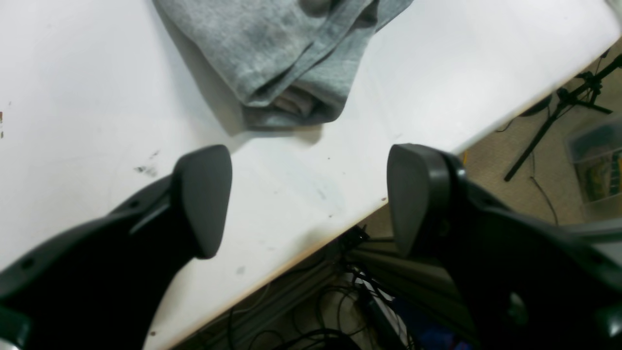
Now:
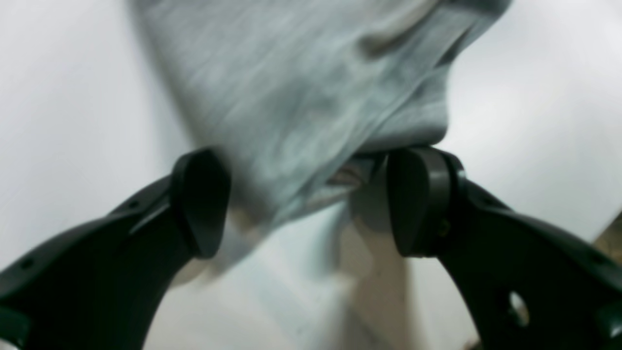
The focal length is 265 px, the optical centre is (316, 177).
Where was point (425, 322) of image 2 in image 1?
[353, 199]
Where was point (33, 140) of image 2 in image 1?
[94, 90]
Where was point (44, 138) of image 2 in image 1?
[102, 89]
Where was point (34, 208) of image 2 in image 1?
[96, 133]
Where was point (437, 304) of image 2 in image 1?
[361, 188]
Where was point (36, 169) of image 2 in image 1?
[97, 108]
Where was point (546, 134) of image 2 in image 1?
[440, 87]
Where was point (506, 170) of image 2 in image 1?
[412, 110]
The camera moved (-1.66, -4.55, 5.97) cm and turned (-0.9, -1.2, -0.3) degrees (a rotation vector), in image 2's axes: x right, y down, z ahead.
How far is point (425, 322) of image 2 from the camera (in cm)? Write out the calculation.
In image 1: (353, 199)
Lens distortion: small
With the camera's turn undone = (353, 199) rotated by (0.9, 1.2, 0.3) degrees = (359, 195)
Shift in y = 195 - 322 = -127 px
Pixels from centre = 195 - 177 = 18 px
Depth = (focal length × move down - pixels from centre × move ahead) / shift = (265 × (-4.55) - 18 × 5.97) / (-127) = (-1205.75 - 107.46) / (-127) = -1313.21 / (-127) = 10.3 cm
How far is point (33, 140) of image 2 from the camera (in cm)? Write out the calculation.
In image 1: (94, 90)
Lens distortion: small
With the camera's turn undone = (94, 90) rotated by (0.9, 1.2, 0.3) degrees = (103, 86)
Shift in x = 103 - 33 = 70 px
Pixels from centre = 103 - 316 = -213 px
Depth = (focal length × move right - pixels from centre × move ahead) / shift = (265 × (-1.66) - (-213) × 5.97) / 70 = (-439.9 - (-1271.61)) / 70 = 831.71 / 70 = 11.9 cm
